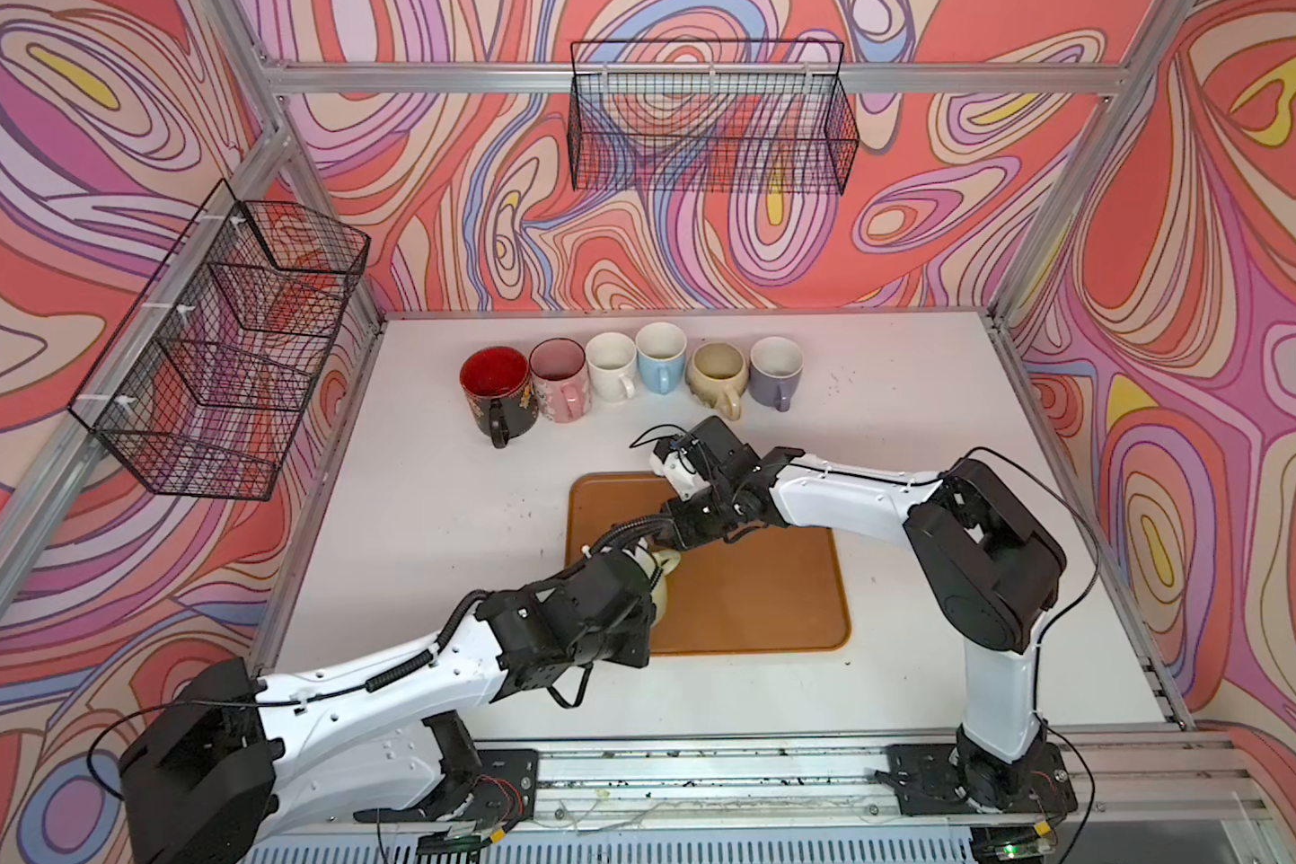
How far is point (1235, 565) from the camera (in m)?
0.763
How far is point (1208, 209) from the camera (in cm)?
79.8
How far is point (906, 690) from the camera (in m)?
0.832
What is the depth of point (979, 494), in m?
0.530
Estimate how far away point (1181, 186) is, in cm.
83.9
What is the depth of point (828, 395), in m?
1.117
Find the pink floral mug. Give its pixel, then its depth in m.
(558, 375), 1.004 m
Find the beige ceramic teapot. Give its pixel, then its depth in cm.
(718, 366), 111.0 cm
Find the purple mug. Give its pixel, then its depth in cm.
(774, 369), 110.8 cm
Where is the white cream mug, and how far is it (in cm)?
(610, 355), 107.1 cm
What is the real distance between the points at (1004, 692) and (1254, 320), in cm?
52.0
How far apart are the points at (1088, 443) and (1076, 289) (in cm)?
24.5
